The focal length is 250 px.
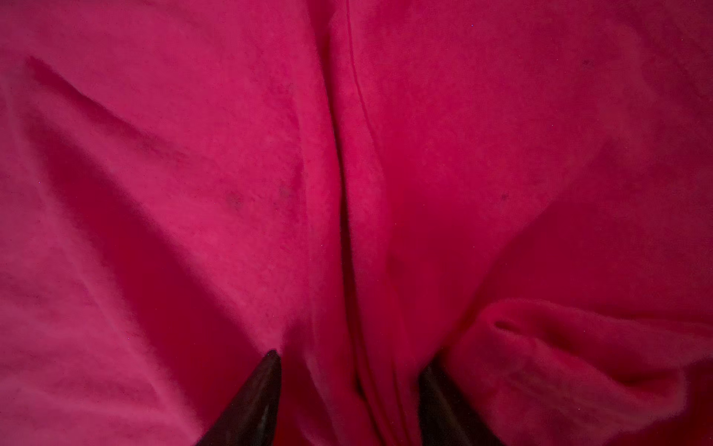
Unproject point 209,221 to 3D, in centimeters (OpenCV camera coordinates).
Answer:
(-5.3, 0.0, 9.8)

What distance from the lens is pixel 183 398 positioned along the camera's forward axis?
0.095 m

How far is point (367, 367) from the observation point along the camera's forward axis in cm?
9.1

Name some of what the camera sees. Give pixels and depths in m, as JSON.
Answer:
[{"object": "cloth", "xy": [231, 193], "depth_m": 0.097}]

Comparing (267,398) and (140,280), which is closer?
(267,398)

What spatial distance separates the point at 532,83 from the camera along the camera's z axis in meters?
0.090

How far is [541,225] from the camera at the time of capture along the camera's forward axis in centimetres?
8.8

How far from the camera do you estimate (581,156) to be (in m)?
0.086

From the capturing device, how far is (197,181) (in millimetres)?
99

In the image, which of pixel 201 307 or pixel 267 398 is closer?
pixel 267 398

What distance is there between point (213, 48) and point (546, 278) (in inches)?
5.86

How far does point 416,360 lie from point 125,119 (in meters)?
0.143

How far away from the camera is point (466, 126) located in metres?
0.091

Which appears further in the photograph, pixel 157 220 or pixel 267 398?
pixel 157 220

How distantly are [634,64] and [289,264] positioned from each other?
0.137m

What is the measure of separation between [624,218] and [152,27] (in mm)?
189

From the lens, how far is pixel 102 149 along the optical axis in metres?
0.103

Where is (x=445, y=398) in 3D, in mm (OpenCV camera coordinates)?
(28, 45, 68)
